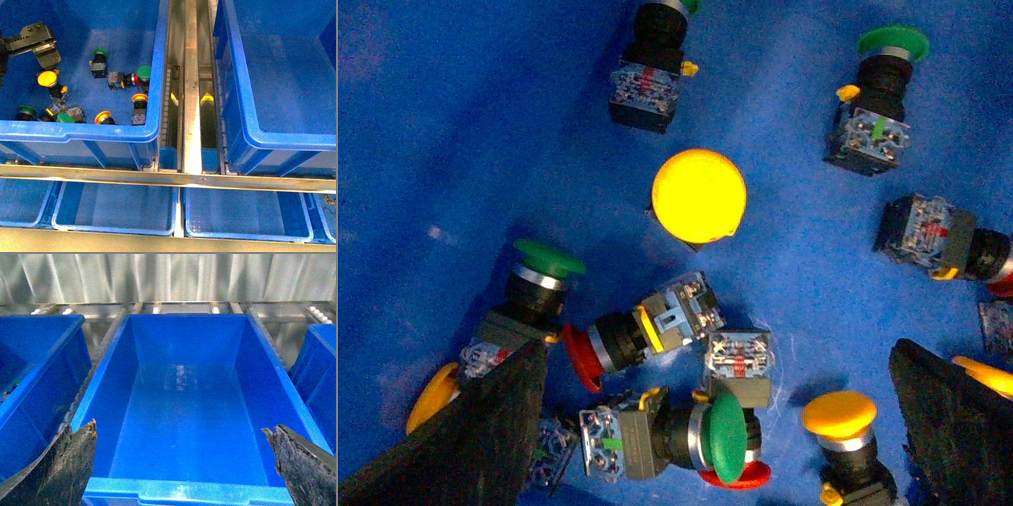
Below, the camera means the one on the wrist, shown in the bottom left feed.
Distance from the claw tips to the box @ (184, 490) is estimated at 16 centimeters.
